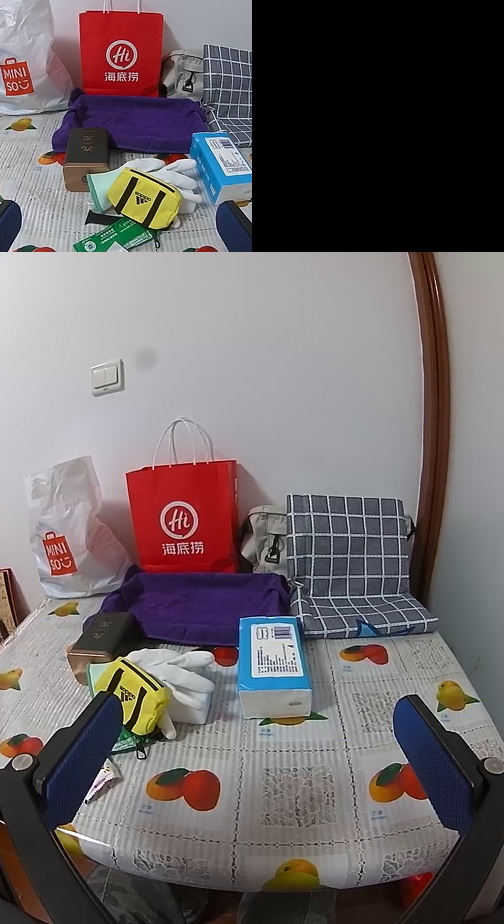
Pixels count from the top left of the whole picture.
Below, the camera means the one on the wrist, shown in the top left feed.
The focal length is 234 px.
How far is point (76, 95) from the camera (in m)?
0.665
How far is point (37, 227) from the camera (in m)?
0.345
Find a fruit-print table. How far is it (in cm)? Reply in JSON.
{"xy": [32, 175], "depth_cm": 44.4}
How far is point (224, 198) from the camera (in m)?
0.383
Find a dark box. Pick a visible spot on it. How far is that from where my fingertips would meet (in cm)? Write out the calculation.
Where the fingertips would meet: pixel (119, 196), depth ~ 13.1 cm
Dark box: pixel (86, 156), depth ~ 40.6 cm
Ahead = object depth - fingertip depth = 40.6 - 13.1 = 27.5 cm
Right of the fingertips ~ -5.7 cm
Down from the fingertips ~ 0.3 cm
Straight-line distance = sqrt(ahead**2 + right**2 + down**2) = sqrt(27.5**2 + (-5.7)**2 + 0.3**2) = 28.1 cm
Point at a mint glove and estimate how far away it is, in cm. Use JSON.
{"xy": [99, 193], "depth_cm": 36.9}
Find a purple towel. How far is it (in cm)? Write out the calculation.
Position in the image: (131, 120)
Opposite edges: (62, 120), (206, 123)
Size in pixels = sqrt((206 - 62)**2 + (123 - 120)**2) = 144 px
Physical size ~ 36.3 cm
Depth = focal length * physical size / size in pixels = 234 * 36.3 / 144 = 59.0 cm
